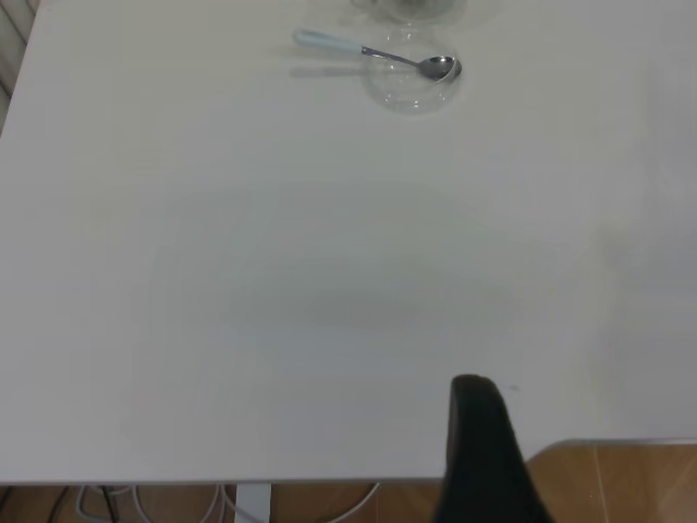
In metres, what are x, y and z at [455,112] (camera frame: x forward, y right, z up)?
(0.574, 0.086, 0.135)

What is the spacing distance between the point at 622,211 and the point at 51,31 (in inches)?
20.80

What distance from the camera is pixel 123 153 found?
561 mm

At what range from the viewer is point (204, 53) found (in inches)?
23.90

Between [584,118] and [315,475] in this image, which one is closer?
[315,475]

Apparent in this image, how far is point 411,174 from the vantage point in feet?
1.80

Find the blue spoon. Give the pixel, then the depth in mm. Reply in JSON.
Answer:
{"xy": [376, 50], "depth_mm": 604}

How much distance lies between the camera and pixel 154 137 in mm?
568

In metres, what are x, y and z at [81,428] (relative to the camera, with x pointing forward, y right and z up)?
(0.462, -0.188, -0.109)

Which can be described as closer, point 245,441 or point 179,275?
point 245,441

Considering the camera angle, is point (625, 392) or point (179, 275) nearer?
point (625, 392)

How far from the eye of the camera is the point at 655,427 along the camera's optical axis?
0.45 meters

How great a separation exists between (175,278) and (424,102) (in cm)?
25.7

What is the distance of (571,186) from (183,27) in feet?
1.24

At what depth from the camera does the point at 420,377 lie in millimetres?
471

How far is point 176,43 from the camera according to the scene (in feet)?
2.01

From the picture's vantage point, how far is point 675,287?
1.632 feet

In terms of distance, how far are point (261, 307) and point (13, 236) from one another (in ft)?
0.68
